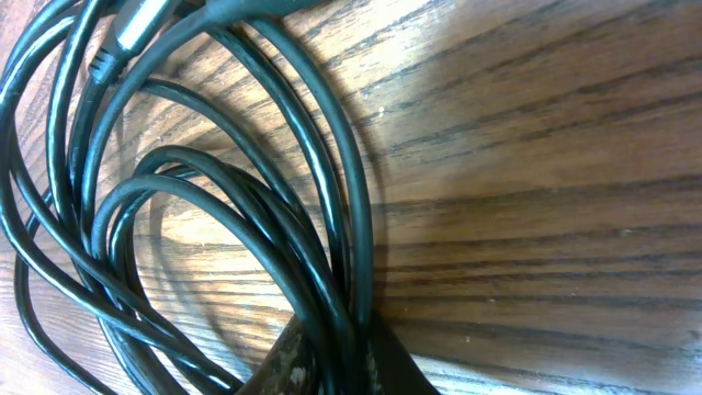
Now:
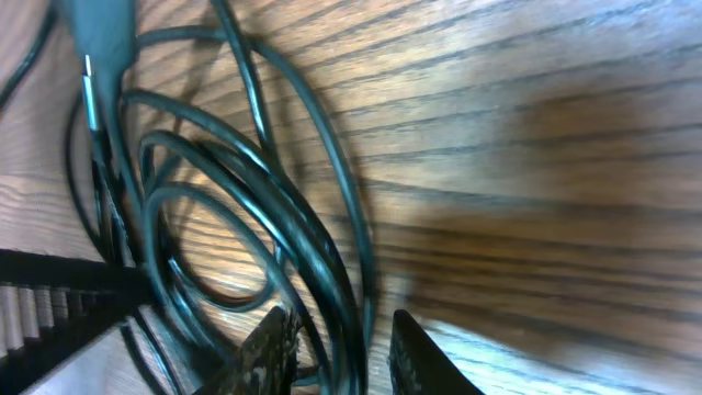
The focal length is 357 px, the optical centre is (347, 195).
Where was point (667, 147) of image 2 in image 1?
[558, 119]
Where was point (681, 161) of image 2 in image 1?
[577, 132]
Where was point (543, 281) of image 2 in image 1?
[476, 283]
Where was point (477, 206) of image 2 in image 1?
[393, 216]
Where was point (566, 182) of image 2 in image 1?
[470, 175]
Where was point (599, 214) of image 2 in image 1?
[511, 204]
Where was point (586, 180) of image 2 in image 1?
[489, 170]
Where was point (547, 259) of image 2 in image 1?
[474, 260]
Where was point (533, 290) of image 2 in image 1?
[470, 294]
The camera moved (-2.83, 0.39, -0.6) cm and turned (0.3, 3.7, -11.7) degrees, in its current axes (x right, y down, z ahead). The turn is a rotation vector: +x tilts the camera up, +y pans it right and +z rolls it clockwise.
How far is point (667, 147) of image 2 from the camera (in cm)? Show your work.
Match in image 1: (558, 119)
Lens distortion: small
Without the rotation = (558, 119) rotated by (-0.3, -3.7, 11.7) degrees = (538, 164)
Shift in x = 538 − 667 = -129 px
Pixels from centre = 538 − 347 = 191 px
Depth = (focal length × move right − pixels from centre × move ahead) / shift = (357 × (-2.83) − 191 × (-0.6)) / (-129) = (-1010.31 − (-114.6)) / (-129) = -895.71 / (-129) = 6.9 cm
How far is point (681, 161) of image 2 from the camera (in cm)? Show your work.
Match in image 1: (577, 132)
Lens distortion: small
Without the rotation = (577, 132) rotated by (-0.3, -3.7, 11.7) degrees = (553, 180)
Shift in x = 553 − 681 = -128 px
Pixels from centre = 553 − 347 = 206 px
Depth = (focal length × move right − pixels from centre × move ahead) / shift = (357 × (-2.83) − 206 × (-0.6)) / (-128) = (-1010.31 − (-123.6)) / (-128) = -886.71 / (-128) = 6.9 cm
